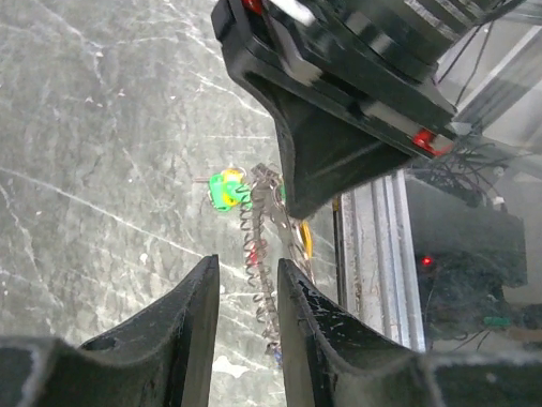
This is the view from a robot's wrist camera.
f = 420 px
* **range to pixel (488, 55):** 0.866 m
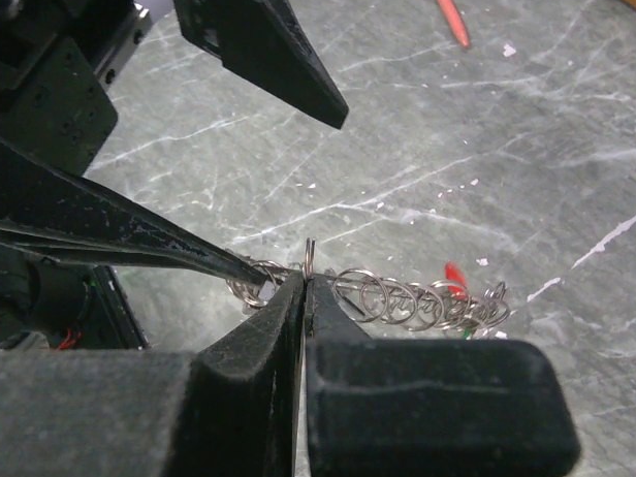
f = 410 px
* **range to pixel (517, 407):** 0.031 m
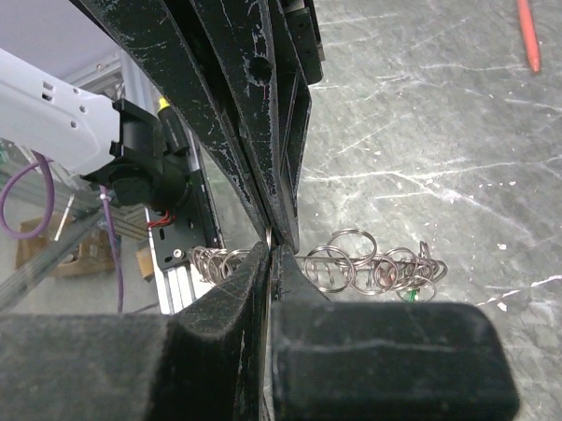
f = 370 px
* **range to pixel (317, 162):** 0.449 m
